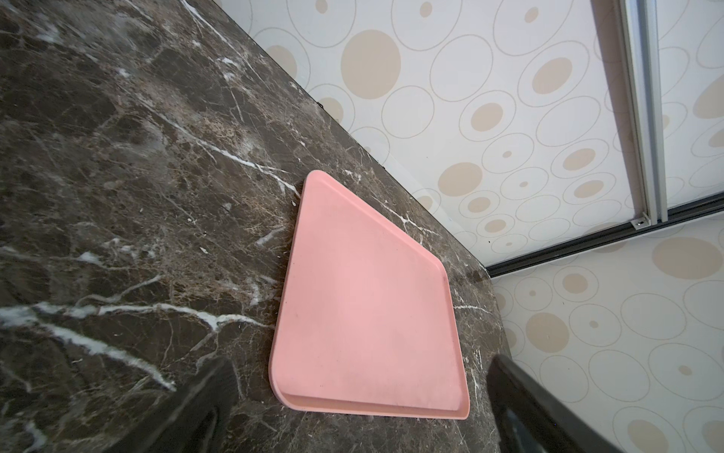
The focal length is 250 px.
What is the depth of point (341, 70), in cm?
44.9
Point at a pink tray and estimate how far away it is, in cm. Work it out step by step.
Location: (368, 298)
Opposite edges: (367, 414), (380, 213)
Size in pixels = sqrt((380 - 367)**2 + (414 - 213)**2) = 201 px
Actual size ~ 27.1 cm
Distance = focal length * actual size / size in pixels = 250 * 27.1 / 201 = 33.7 cm
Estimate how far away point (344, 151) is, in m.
0.46
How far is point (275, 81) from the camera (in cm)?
38.4
